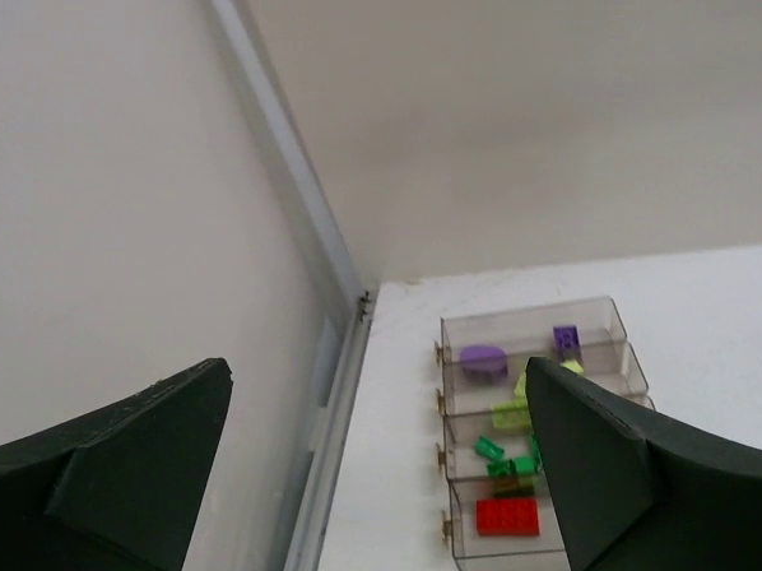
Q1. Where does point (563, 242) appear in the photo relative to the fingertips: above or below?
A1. above

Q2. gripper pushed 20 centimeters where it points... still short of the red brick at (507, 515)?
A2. no

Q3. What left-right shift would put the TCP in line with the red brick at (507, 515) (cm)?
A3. 12.6 right

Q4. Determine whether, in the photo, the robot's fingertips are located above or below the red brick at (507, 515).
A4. above

